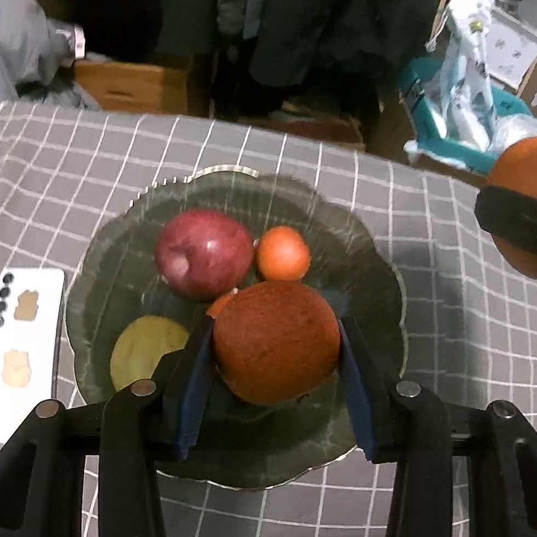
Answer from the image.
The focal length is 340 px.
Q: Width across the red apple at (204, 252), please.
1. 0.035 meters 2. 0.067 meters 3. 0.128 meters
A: 2
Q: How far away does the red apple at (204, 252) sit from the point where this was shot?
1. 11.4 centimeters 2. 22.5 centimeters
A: 2
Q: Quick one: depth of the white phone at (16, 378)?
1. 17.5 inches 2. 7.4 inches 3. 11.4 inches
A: 2
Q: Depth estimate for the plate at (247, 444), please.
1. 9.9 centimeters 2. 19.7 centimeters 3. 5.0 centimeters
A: 2
